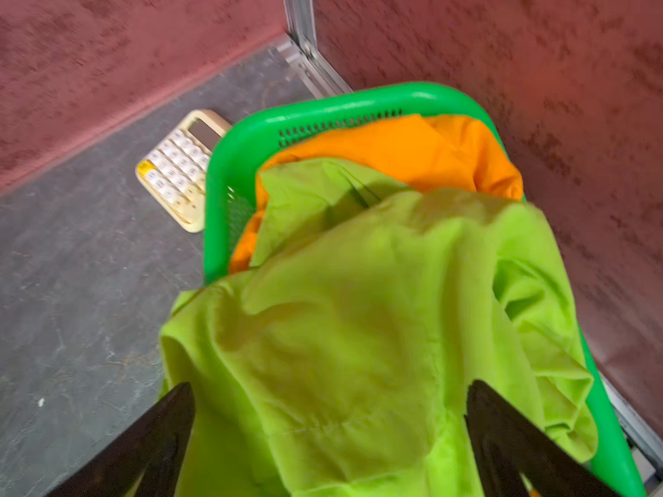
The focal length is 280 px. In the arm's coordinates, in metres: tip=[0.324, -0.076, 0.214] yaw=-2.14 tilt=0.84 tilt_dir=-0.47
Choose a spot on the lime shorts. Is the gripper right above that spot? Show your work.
Lime shorts: at (363, 322)
Where the gripper would land: (333, 386)
Offset right in the picture ≈ 0.017 m
Offset up in the picture ≈ 0.030 m
Picture right, in the arm's axes = (cos(yaw), sin(yaw)) = (cos(-2.14), sin(-2.14)) = (-0.539, -0.842)
Picture up, in the arm's axes = (-sin(yaw), cos(yaw)) = (0.842, -0.539)
Move = offset right * picture right + offset up * picture up = 0.017 * (-0.539, -0.842) + 0.030 * (0.842, -0.539) = (0.016, -0.030) m
Goal = tip + move = (0.324, -0.076) + (0.016, -0.030) = (0.340, -0.106) m
Distance to move = sqrt(0.016^2 + (-0.030)^2) = 0.034 m
Lined up (within 0.02 m)? 0.034 >= 0.02, so no
